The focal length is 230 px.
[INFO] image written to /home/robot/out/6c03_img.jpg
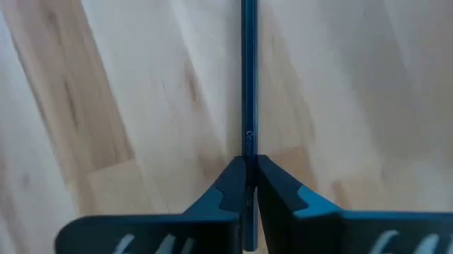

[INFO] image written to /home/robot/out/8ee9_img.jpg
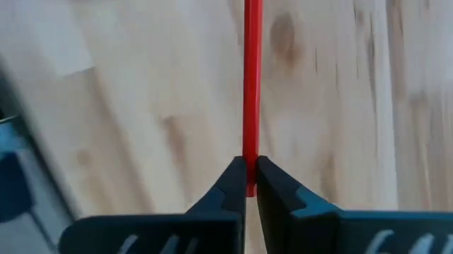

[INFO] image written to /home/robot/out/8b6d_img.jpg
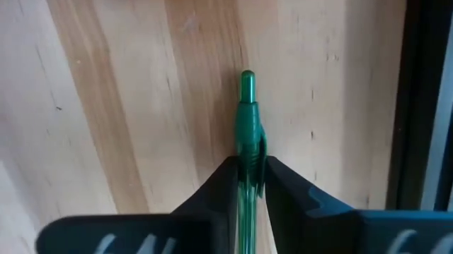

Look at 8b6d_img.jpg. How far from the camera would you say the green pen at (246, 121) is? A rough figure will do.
It's about 10 cm away.
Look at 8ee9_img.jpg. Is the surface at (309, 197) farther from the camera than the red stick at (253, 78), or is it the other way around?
I think the red stick at (253, 78).
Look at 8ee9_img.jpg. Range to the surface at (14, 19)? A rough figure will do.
Roughly 18 cm.
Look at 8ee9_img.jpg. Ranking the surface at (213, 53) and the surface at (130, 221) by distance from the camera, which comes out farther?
The surface at (213, 53), by depth.
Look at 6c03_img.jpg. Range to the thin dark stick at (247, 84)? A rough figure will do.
I'd say 10 cm.
